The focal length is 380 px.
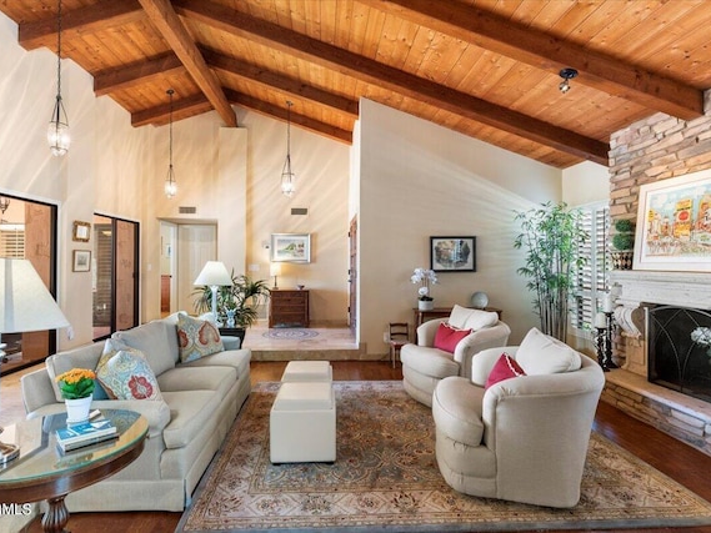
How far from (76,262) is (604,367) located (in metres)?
6.89

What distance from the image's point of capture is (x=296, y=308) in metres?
7.19

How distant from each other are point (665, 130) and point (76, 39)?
6685mm

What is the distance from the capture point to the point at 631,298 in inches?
156

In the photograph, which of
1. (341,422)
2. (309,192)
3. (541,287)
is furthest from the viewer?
(309,192)

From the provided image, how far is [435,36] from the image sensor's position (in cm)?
364

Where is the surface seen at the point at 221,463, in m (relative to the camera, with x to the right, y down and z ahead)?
(-0.94, 1.38, 2.61)

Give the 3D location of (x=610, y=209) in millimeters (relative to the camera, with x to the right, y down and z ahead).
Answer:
(2853, -646, 4365)

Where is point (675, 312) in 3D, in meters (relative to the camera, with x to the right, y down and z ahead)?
(2.94, 0.43, 3.61)

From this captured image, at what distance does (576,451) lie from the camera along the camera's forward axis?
2.23 meters

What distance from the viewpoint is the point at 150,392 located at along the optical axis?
89.9 inches

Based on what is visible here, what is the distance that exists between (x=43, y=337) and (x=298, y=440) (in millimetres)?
4408

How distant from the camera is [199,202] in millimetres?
7526

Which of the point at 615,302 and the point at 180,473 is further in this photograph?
the point at 615,302

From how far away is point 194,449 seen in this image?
229 centimetres

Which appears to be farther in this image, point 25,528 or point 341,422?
point 341,422

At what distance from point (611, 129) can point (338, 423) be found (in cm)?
423

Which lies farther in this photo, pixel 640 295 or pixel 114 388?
pixel 640 295

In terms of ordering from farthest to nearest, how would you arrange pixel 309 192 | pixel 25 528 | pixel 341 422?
pixel 309 192, pixel 341 422, pixel 25 528

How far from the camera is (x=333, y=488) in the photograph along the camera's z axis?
236cm

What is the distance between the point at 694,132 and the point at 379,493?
156 inches

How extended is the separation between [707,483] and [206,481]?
10.6 feet

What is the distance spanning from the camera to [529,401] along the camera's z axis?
2.16 m
